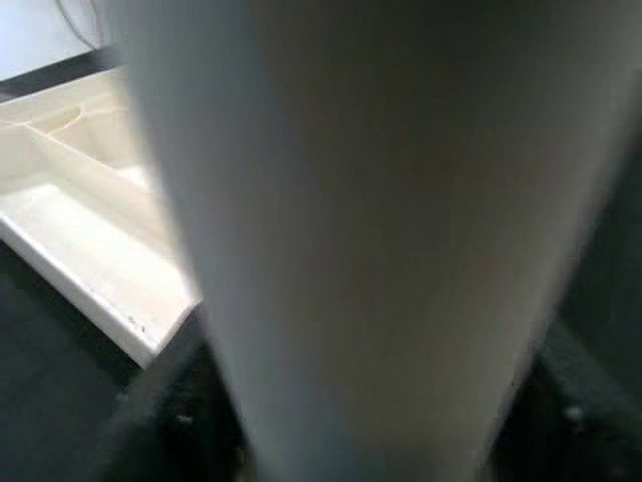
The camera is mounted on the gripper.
far object the spot at pixel x=14, y=194 vs the spot at pixel x=391, y=264 = The spot at pixel x=14, y=194.
measured depth of the spot at pixel x=115, y=222 = 10in.
the spot at pixel x=250, y=254 camera range = 2in.
dist the spot at pixel x=14, y=194 to the spot at pixel x=250, y=254 = 13in.
